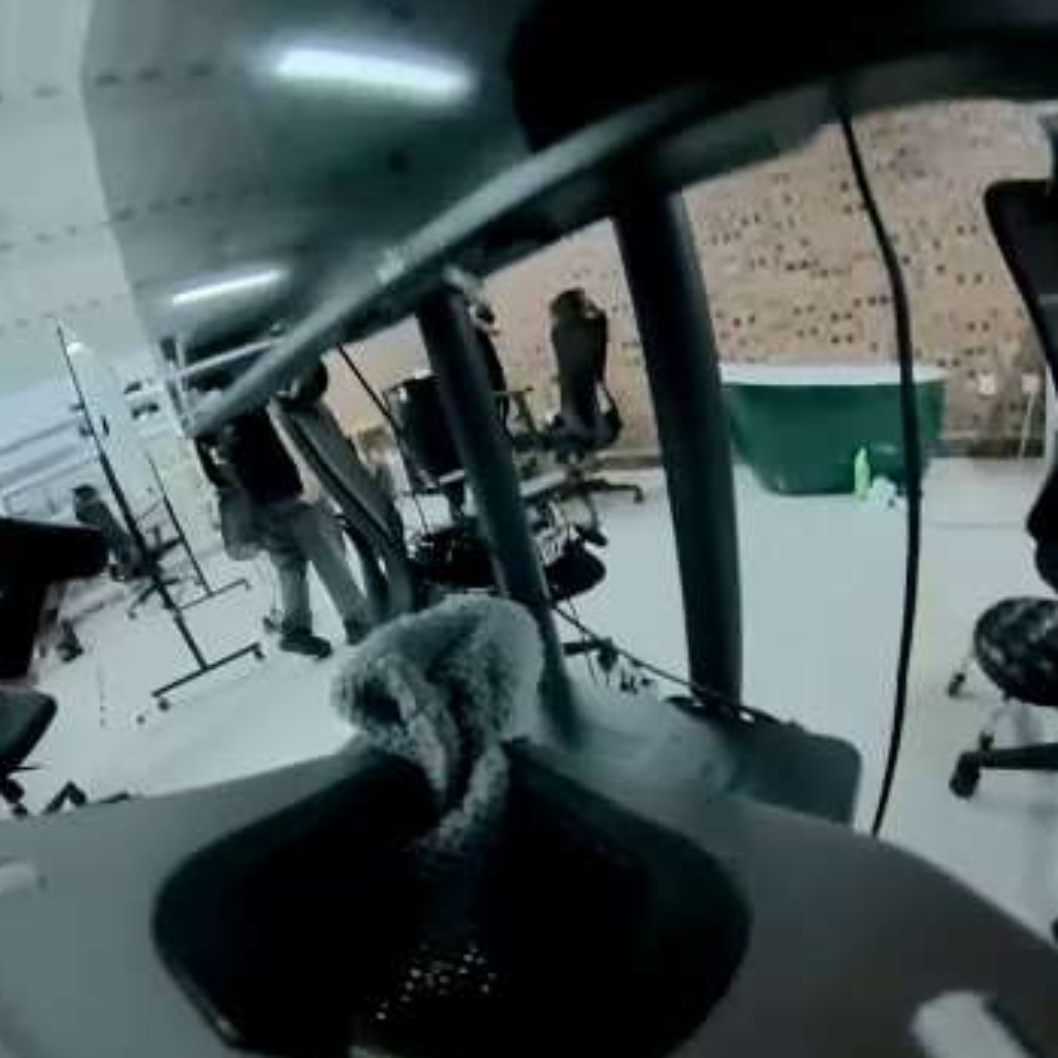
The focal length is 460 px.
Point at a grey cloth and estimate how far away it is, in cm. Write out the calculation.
Location: (441, 686)
Opposite edges: (404, 617), (509, 780)
Size in pixels = √((509 - 404)² + (780 - 617)²) = 194 px
True size ≈ 4.2 cm
Depth = focal length · true size / size in pixels = 460 · 4.2 / 194 = 10.0 cm
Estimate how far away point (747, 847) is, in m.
0.050
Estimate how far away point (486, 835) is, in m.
0.082
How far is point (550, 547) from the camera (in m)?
1.046
